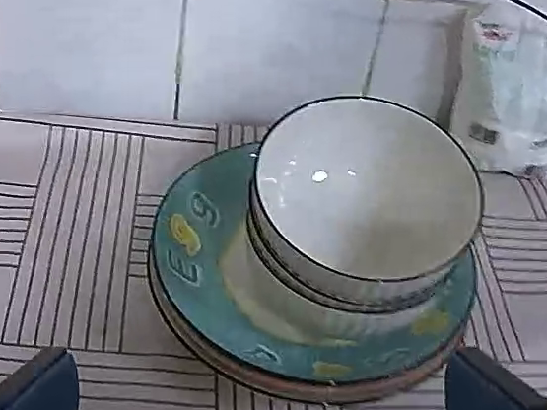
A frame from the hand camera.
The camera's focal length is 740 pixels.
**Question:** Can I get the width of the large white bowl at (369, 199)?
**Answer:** Roughly 4.7 in

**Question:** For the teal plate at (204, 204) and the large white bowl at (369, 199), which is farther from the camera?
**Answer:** The teal plate

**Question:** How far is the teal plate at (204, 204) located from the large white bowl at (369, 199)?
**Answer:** Roughly 4.7 in

